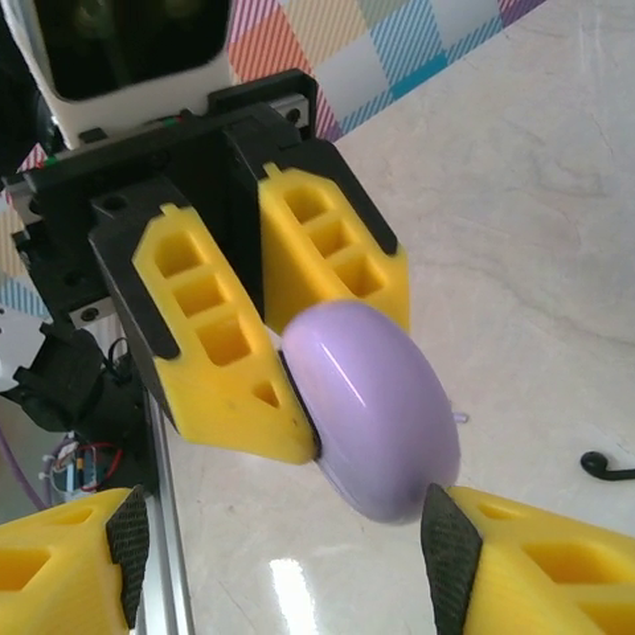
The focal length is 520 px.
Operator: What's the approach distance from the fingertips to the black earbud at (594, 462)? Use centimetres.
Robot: 18.6 cm
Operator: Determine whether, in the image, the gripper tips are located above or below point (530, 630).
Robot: above
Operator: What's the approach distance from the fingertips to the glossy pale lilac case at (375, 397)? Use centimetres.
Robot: 0.9 cm
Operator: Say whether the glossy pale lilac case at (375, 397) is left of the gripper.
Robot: no
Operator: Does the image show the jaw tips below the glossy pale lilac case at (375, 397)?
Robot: yes
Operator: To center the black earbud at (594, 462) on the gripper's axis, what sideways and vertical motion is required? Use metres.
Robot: 0.199 m to the right, then 0.153 m down
